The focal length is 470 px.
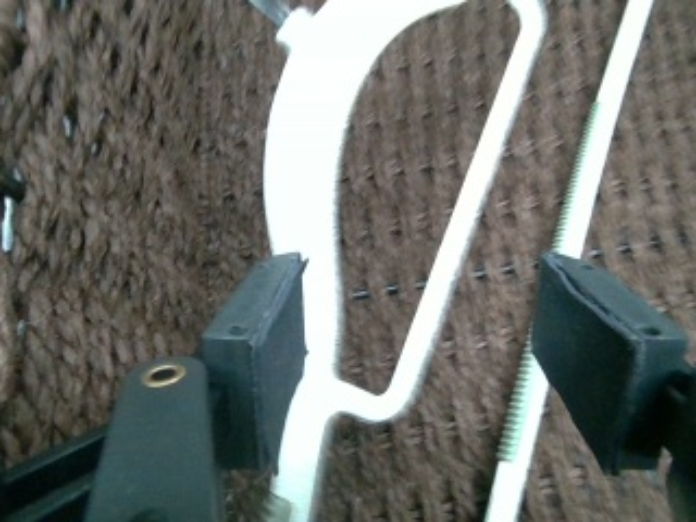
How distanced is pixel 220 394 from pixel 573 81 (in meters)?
0.214

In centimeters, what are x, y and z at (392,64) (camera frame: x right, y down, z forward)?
(2.1, -9.1, 21.7)

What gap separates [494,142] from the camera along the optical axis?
0.203 metres

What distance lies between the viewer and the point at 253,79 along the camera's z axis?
216 mm

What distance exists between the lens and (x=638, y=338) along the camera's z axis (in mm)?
66

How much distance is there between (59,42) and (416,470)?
6.21 inches

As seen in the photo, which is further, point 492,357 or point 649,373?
point 492,357

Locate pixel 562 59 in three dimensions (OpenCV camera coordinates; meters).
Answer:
(0.100, -0.094, 0.215)

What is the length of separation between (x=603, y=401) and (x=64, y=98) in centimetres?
11.2

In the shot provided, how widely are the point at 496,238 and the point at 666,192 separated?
3.03 inches

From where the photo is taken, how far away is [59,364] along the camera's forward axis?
83 millimetres

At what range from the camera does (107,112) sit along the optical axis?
0.112m

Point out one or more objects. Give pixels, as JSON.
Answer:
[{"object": "hanger", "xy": [305, 164]}]

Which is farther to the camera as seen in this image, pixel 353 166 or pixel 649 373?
pixel 353 166

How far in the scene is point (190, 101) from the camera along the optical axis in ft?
0.633

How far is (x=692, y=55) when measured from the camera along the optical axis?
214mm

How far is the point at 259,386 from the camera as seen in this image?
0.070 metres

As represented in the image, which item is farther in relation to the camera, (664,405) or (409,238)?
(409,238)
